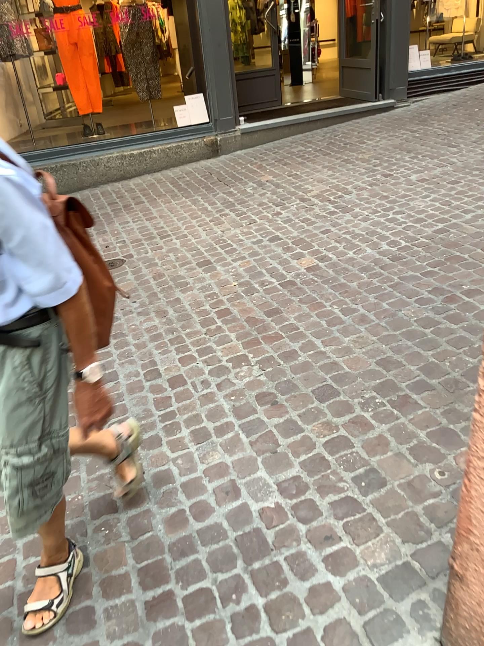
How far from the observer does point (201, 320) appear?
2885mm

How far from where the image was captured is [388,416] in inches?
77.8

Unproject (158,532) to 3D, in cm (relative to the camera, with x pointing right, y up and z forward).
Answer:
(-26, -68, 169)

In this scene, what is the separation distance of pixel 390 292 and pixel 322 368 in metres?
0.74

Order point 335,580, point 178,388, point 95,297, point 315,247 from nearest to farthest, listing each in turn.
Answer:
point 95,297 < point 335,580 < point 178,388 < point 315,247

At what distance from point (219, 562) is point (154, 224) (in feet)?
10.6

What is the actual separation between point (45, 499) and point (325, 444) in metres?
0.98

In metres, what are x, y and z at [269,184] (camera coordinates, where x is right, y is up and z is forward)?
(0.26, 1.19, 4.88)

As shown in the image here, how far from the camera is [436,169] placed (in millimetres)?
4508

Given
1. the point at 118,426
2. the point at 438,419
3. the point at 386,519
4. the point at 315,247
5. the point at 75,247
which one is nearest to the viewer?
the point at 75,247

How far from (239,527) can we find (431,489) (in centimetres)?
60

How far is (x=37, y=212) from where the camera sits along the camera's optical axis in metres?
1.07

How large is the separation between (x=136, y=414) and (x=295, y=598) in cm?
107

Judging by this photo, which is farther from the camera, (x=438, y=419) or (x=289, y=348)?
(x=289, y=348)

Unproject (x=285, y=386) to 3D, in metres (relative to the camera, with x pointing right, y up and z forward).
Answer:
(0.18, -0.29, 2.26)

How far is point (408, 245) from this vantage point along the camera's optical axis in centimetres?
329

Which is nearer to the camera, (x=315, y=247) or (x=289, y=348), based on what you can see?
(x=289, y=348)

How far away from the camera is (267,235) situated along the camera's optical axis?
384cm

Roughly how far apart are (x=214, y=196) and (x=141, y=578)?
371 centimetres

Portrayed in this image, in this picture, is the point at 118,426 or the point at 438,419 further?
the point at 438,419

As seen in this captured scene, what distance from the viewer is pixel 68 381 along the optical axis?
126 cm

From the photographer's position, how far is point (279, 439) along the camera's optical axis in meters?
1.98

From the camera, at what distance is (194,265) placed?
3.57m
